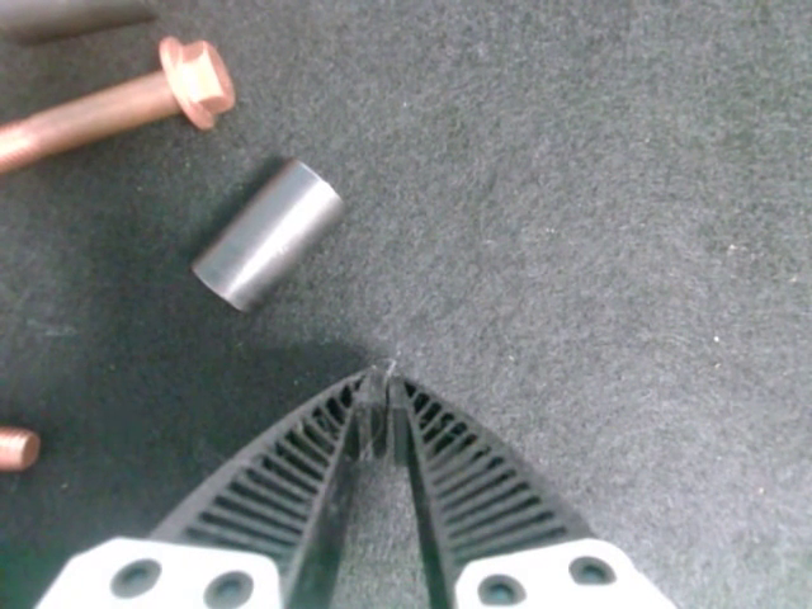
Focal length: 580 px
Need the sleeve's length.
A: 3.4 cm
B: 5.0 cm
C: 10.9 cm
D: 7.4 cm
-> A
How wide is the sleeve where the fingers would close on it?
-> 1.7 cm.
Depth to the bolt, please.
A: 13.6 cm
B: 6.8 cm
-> A
